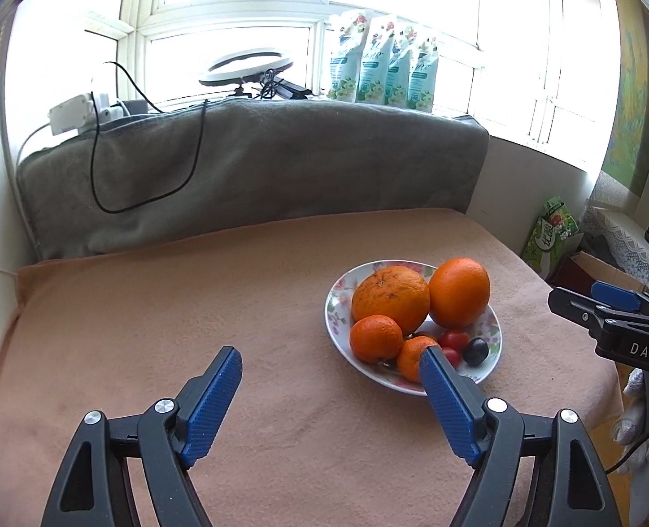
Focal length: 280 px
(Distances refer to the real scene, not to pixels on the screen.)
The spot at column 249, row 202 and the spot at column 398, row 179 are 242mm apart.
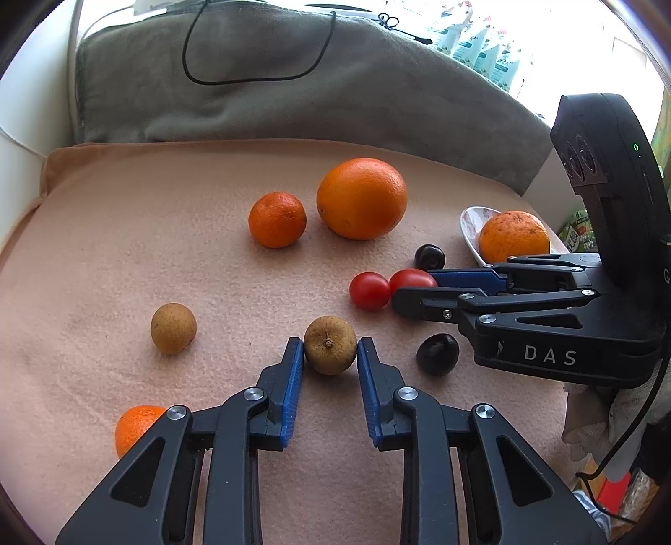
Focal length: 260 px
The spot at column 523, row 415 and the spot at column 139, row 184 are 384mm apart.
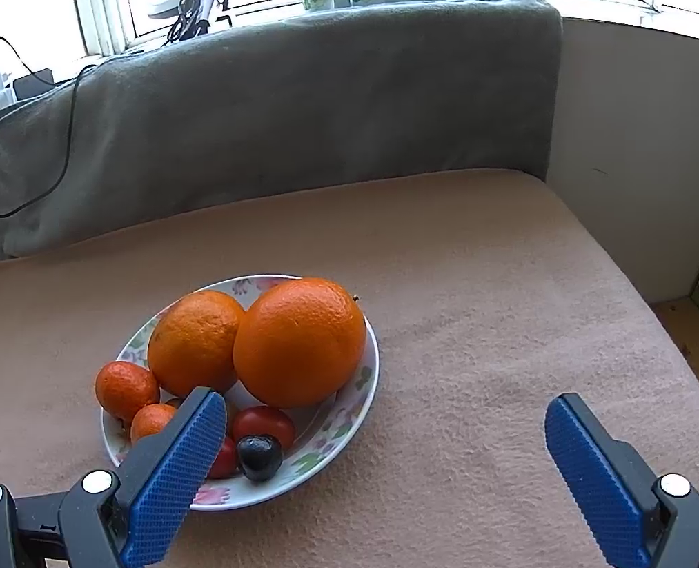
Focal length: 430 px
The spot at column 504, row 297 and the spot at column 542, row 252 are 66mm apart.
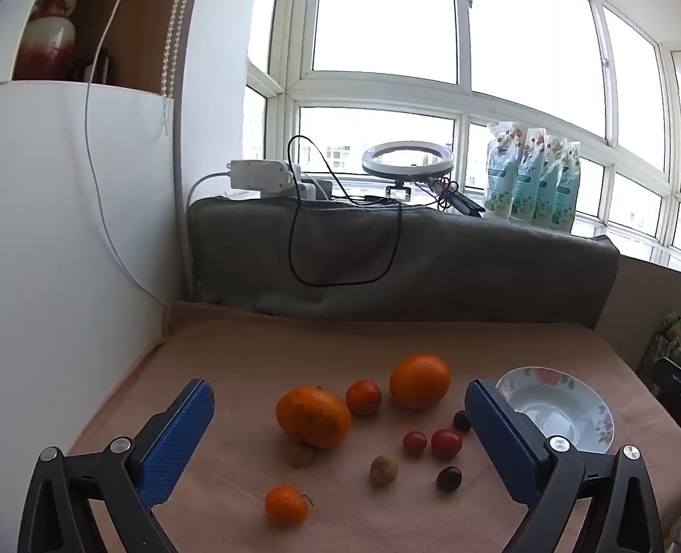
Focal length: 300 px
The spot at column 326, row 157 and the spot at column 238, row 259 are 854mm apart.
